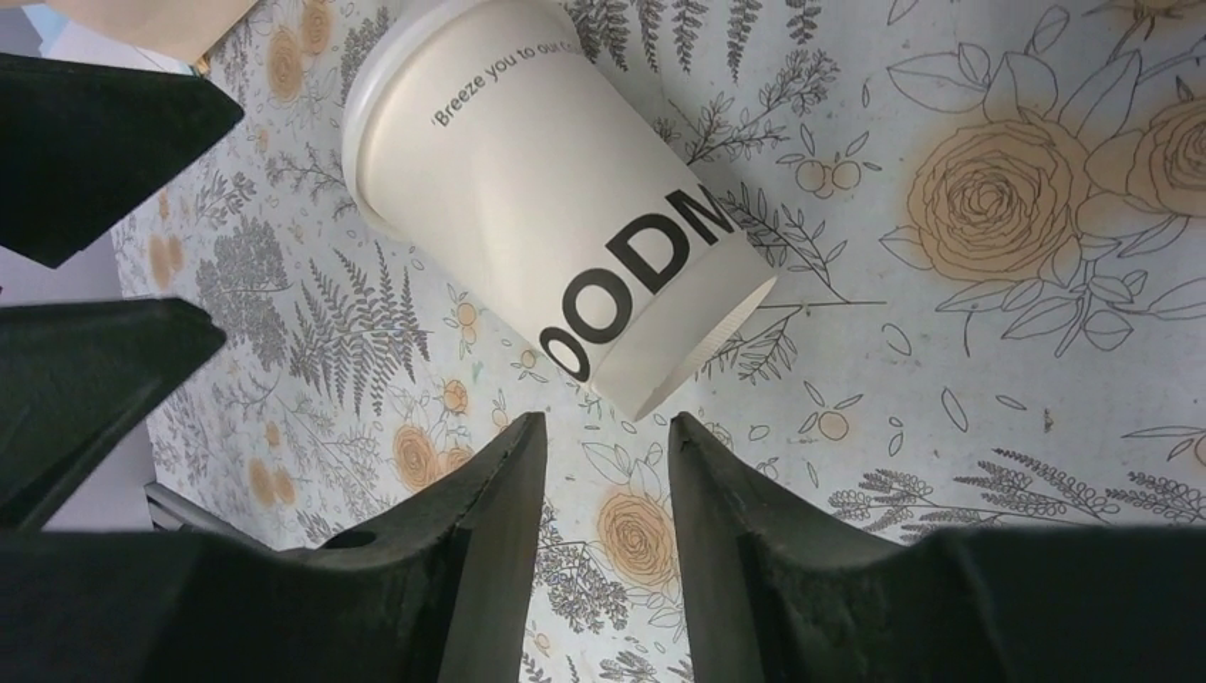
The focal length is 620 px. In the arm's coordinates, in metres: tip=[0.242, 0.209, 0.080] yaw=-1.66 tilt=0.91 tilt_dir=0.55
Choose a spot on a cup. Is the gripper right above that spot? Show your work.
Cup: pixel (508, 167)
Where the gripper would land: (646, 407)
Gap right in the picture ≈ -0.034 m
Gap up in the picture ≈ 0.062 m
Picture right, in the arm's axes = (cos(yaw), sin(yaw)) = (cos(-1.66), sin(-1.66)) = (-0.089, -0.996)
Picture up, in the arm's axes = (-sin(yaw), cos(yaw)) = (0.996, -0.089)
Move = gap right × picture right + gap up × picture up = -0.034 × (-0.089, -0.996) + 0.062 × (0.996, -0.089) = (0.065, 0.028) m
Target = tip + move = (0.242, 0.209) + (0.065, 0.028) = (0.307, 0.237) m
Distance to move = √(0.065² + 0.028²) = 0.071 m
Lined up (within 0.02 m)? 0.071 ≥ 0.02, so no
